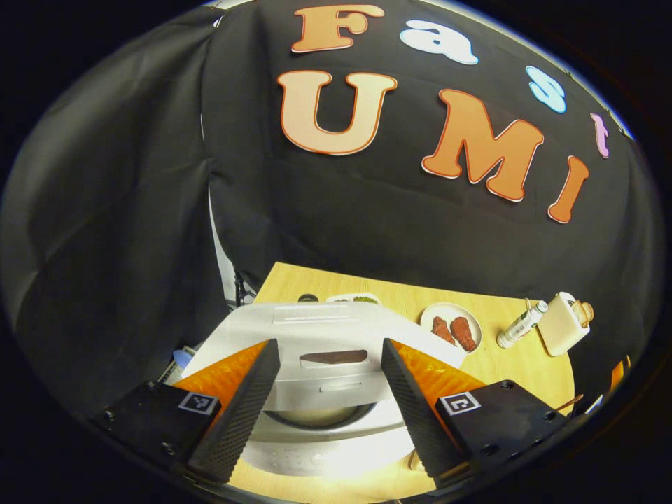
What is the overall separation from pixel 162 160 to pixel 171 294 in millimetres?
509

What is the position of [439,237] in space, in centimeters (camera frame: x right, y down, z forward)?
(33.1, -5.2, 65.8)

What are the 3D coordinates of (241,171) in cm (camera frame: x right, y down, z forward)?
(-32.3, -31.8, 67.8)

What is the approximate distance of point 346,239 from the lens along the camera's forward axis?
74.7cm

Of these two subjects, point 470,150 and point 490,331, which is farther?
point 490,331

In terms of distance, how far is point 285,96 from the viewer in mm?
482

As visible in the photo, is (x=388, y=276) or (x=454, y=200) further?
(x=388, y=276)

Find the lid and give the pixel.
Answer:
(330, 321)

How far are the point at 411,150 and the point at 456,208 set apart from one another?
0.23 metres

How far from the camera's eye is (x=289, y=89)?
0.47m

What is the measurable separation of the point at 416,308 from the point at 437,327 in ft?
0.31

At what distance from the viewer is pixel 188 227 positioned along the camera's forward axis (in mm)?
658

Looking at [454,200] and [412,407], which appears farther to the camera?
[454,200]

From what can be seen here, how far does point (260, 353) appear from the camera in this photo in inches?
4.99

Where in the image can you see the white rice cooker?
(330, 434)

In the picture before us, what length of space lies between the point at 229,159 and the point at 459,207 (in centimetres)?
75.9

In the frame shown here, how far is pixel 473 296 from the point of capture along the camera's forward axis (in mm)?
657

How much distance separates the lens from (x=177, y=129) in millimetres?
451

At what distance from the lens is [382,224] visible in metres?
0.68
